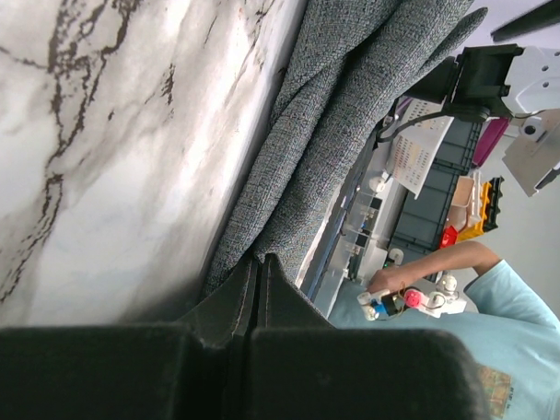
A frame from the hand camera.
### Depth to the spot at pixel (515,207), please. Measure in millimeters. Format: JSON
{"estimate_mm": 2569}

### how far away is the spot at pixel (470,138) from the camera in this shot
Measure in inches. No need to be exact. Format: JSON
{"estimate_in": 99}

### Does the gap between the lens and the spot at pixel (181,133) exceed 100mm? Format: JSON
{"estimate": false}

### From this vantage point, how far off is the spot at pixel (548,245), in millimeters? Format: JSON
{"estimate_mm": 2497}

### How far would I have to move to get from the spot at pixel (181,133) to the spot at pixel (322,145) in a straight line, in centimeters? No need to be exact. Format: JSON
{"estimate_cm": 6}

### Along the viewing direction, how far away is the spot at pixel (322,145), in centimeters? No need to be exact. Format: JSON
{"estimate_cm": 13}

